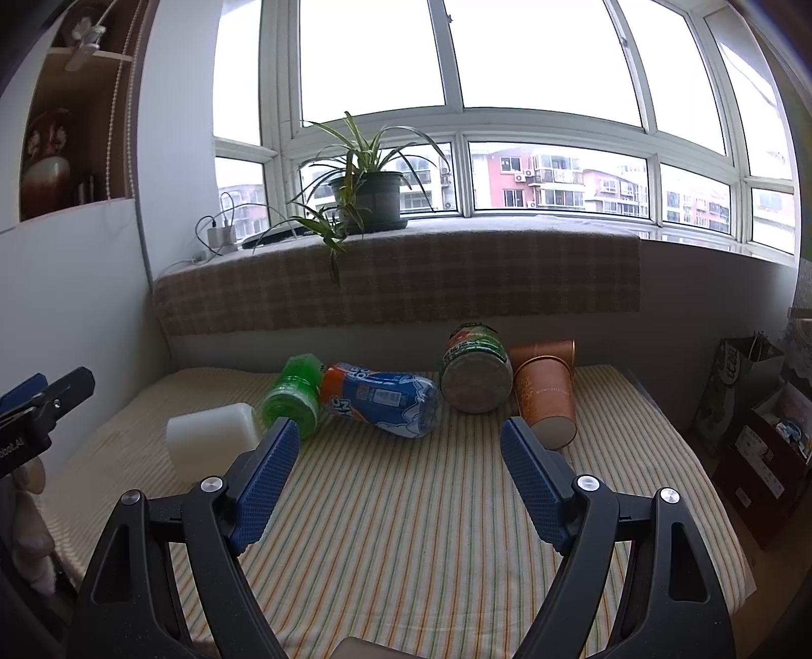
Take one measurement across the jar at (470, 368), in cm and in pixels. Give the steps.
True size ~ 7.7 cm
Endpoints: (441, 368), (512, 368)
Size in the image = 512 - 441 = 71 px
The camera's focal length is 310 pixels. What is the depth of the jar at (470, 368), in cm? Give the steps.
Distance from the camera = focal length * true size / size in the image = 310 * 7.7 / 71 = 33.6 cm
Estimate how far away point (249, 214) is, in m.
0.98
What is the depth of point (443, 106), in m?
0.93
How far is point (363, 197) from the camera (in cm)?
53.2
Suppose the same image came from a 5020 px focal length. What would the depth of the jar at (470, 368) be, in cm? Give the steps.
Distance from the camera = focal length * true size / size in the image = 5020 * 7.7 / 71 = 544.4 cm
